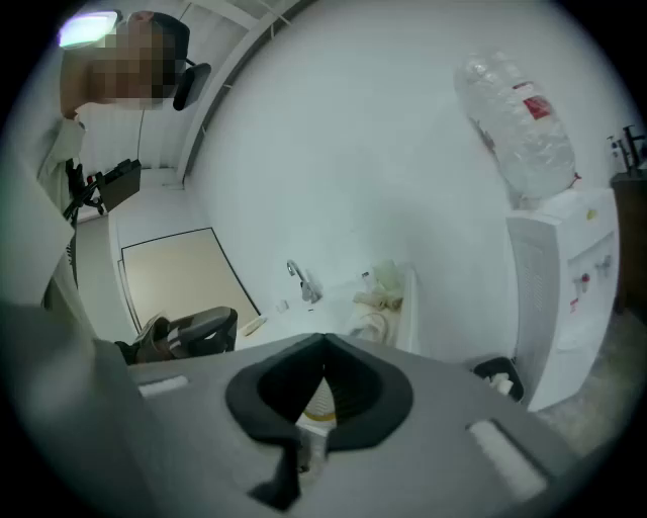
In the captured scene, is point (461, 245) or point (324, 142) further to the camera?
point (324, 142)

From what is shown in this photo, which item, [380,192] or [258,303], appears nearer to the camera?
[380,192]

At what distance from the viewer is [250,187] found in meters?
0.916

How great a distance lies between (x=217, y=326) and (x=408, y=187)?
0.659 meters

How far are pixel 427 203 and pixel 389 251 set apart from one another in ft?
0.760

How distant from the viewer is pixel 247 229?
1.040 metres

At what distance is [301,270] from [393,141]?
0.760m

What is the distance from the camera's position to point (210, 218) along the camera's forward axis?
1336 millimetres

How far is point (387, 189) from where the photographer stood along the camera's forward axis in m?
0.533

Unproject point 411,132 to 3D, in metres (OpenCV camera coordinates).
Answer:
(0.320, -0.463, 0.420)

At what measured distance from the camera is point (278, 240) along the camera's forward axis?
901mm

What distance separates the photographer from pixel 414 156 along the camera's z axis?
17.54 inches

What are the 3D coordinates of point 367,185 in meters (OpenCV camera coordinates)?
(0.171, -0.292, 0.568)

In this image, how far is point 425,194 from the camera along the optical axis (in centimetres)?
47.0

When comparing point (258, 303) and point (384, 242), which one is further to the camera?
point (258, 303)

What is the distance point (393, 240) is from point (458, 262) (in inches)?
10.48

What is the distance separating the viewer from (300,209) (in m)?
0.761

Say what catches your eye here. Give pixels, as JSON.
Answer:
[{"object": "black chair", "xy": [191, 334]}, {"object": "water dispenser", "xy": [565, 293]}, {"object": "large bottle", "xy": [516, 122]}]
